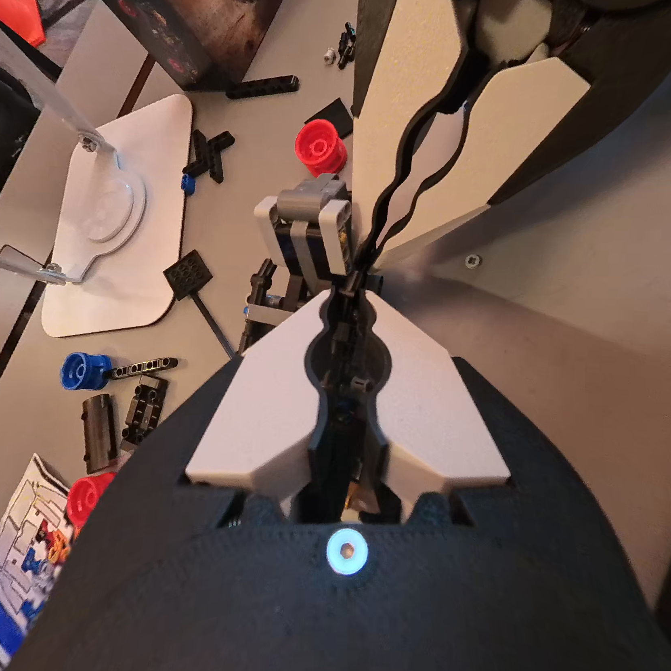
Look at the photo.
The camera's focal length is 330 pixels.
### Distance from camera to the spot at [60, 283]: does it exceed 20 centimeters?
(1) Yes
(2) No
(1)

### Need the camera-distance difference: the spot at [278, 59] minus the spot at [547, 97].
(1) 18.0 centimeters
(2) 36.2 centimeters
(1)

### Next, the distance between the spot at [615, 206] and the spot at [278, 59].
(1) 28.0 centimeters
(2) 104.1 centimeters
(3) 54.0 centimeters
(1)

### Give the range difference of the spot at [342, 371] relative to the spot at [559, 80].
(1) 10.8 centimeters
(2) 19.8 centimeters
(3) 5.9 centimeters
(3)

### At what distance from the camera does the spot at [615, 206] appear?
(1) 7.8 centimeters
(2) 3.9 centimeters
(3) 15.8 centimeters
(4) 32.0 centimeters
(3)

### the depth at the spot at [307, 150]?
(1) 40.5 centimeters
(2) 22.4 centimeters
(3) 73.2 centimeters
(2)

